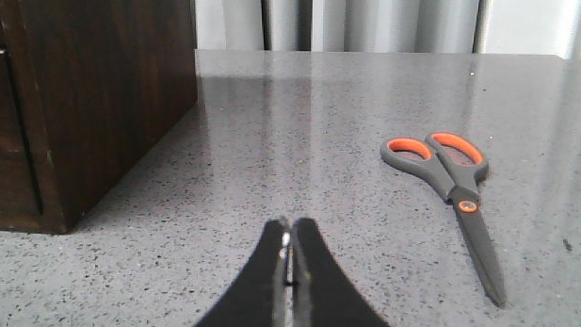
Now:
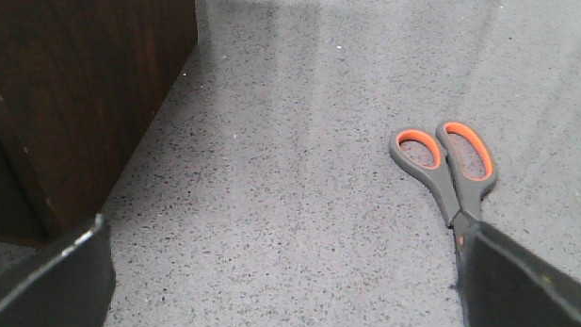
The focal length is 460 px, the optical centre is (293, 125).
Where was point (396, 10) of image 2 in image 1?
[378, 79]
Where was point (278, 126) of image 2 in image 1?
[273, 147]
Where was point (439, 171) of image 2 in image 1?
[431, 162]
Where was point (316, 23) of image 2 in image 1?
[306, 88]
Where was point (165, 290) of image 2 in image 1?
[159, 257]
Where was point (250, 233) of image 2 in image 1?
[247, 214]
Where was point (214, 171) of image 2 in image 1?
[211, 176]
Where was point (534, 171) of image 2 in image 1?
[525, 165]
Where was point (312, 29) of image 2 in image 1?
[302, 92]
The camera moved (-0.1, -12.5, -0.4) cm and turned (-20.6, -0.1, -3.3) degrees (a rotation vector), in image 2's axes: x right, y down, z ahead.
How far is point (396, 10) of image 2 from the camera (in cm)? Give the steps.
Same point in image 1: (378, 79)
Lens distortion: small
Corrected for the turn = (378, 79) rotated by (20.6, 0.1, 3.3) degrees = (396, -97)
Parallax in y = -97 - 10 = -107 px
Pixels from centre = -97 - 125 = -222 px
Depth = (focal length × move down - pixels from centre × move ahead) / parallax = (460 × (-12.5) - (-222) × (-0.4)) / (-107) = (-5750 - 88.8) / (-107) = -5838.8 / (-107) = 54.6 cm
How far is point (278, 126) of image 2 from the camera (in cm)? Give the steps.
Same point in image 1: (273, 147)
Lens distortion: small
Corrected for the turn = (273, 147) rotated by (20.6, 0.1, 3.3) degrees = (277, -24)
Parallax in y = -24 - 126 = -150 px
Pixels from centre = -24 - 125 = -149 px
Depth = (focal length × move down - pixels from centre × move ahead) / parallax = (460 × (-12.5) - (-149) × (-0.4)) / (-150) = (-5750 - 59.6) / (-150) = -5809.6 / (-150) = 38.7 cm
